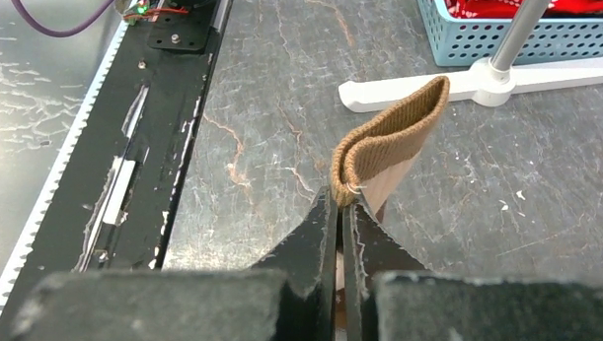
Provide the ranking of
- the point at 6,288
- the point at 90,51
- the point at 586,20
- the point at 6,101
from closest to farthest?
the point at 6,288, the point at 586,20, the point at 6,101, the point at 90,51

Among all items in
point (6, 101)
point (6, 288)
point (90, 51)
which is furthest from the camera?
point (90, 51)

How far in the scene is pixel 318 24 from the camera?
566 mm

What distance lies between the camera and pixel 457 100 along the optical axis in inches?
19.40

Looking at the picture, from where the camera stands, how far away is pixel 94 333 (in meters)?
0.034

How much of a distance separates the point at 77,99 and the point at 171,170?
0.493 ft

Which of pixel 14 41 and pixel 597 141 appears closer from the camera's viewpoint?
pixel 597 141

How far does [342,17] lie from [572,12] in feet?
0.931

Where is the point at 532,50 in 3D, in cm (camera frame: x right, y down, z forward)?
(28.5, -14.8, 49.1)

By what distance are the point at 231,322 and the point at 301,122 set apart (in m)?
0.455

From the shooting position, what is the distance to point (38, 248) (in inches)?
16.28

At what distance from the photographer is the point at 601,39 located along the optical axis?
1.556 feet

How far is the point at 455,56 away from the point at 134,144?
0.382m

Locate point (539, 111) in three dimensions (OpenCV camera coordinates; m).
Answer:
(0.287, -0.071, 0.484)

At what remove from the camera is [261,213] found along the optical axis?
0.429 meters

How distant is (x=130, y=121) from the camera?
0.484 metres

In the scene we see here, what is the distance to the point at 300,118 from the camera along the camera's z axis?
48.6cm

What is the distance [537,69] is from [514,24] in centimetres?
11.0

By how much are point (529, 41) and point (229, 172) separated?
38.2cm

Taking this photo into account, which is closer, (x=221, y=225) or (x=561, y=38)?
(x=221, y=225)

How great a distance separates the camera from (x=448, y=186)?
17.25 inches

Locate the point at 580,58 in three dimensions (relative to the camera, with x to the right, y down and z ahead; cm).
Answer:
(36.0, -14.4, 50.5)

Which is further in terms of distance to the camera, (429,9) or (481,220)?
(429,9)
